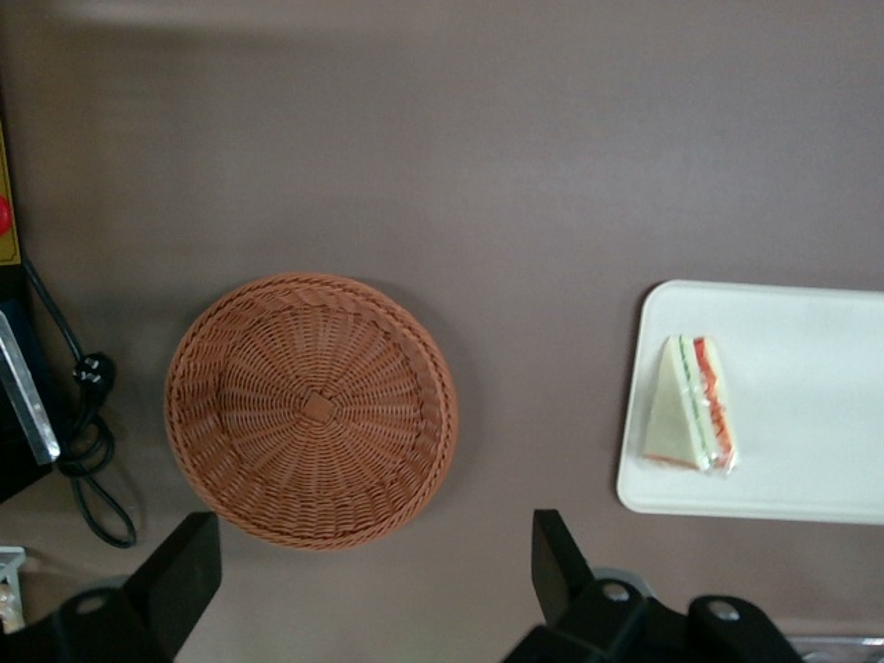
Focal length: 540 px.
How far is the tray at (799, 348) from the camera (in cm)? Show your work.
Actual size ~ 27.0 cm
Opposite edges: (749, 517), (761, 286)
Apparent size = sqrt((761 - 749)**2 + (517 - 286)**2) = 231 px
Depth = focal length * actual size / apparent size = 540 * 27.0 / 231 = 63.1 cm
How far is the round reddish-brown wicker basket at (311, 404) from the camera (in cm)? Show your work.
Actual size ~ 28.8 cm
Opposite edges: (166, 411), (456, 411)
Apparent size = 456 - 166 = 290 px
Depth = focal length * actual size / apparent size = 540 * 28.8 / 290 = 53.6 cm
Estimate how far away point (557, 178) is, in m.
0.541
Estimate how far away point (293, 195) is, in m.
0.542
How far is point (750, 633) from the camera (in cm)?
9.1
